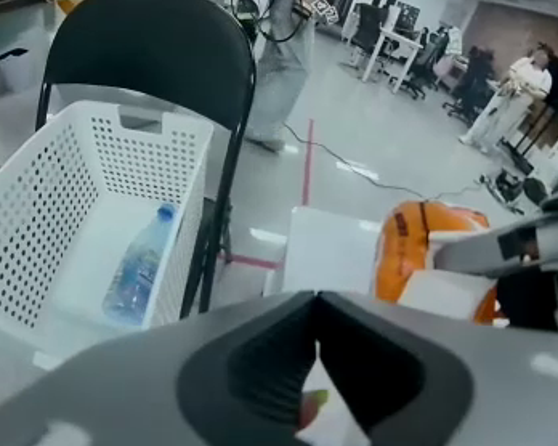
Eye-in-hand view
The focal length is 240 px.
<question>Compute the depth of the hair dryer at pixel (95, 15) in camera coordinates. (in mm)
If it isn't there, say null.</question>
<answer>null</answer>
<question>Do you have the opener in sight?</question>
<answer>No</answer>
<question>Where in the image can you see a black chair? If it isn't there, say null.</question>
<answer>(154, 58)</answer>
